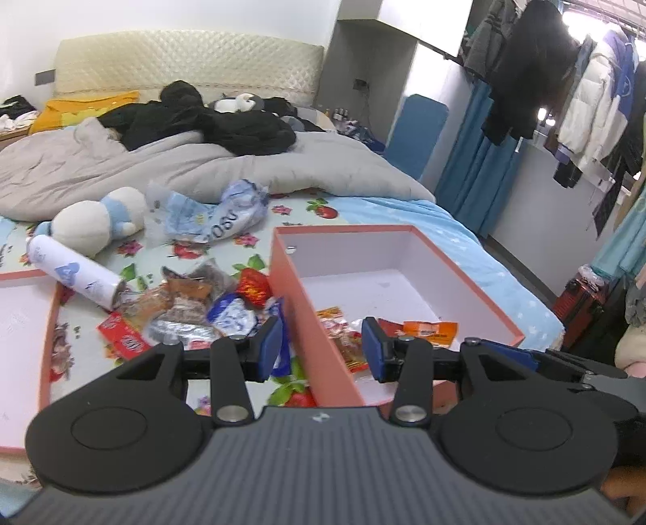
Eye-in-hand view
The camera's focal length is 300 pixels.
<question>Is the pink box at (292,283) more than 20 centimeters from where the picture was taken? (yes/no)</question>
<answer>Yes.</answer>
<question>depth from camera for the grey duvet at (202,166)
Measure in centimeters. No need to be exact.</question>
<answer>72 centimeters, roughly.</answer>
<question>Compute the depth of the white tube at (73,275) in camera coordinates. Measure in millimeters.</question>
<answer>357 millimeters, roughly.</answer>
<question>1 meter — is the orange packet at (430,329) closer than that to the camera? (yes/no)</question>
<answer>Yes.</answer>
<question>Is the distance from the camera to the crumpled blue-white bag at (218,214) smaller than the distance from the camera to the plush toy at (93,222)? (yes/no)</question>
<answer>No.</answer>
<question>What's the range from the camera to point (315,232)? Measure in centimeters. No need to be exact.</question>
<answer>Close to 54 centimeters.</answer>
